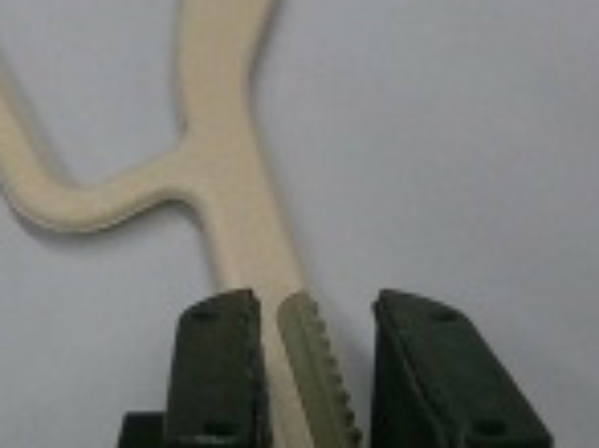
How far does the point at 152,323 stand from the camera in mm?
108

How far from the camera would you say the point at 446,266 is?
12.1cm

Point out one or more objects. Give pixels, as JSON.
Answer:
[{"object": "hanger", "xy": [230, 71]}]

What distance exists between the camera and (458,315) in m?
0.09

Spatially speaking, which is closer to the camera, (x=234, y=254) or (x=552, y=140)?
(x=234, y=254)

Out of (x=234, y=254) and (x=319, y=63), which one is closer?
(x=234, y=254)

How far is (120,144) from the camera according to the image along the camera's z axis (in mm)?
131

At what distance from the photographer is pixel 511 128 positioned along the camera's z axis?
0.13 meters

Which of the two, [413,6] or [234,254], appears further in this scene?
[413,6]

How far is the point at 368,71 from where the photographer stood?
138mm

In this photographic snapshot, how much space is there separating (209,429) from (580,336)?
2.44 inches

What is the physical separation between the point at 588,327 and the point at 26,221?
0.08 metres

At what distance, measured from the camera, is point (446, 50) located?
0.14 m

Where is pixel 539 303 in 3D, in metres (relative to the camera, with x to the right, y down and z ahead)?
(0.031, 0.011, 0.118)

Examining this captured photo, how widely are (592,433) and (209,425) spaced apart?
58mm

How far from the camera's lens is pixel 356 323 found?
0.10 m

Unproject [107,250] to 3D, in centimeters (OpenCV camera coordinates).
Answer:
(-2.6, 0.4, 12.1)

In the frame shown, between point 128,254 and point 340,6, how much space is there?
5.5cm
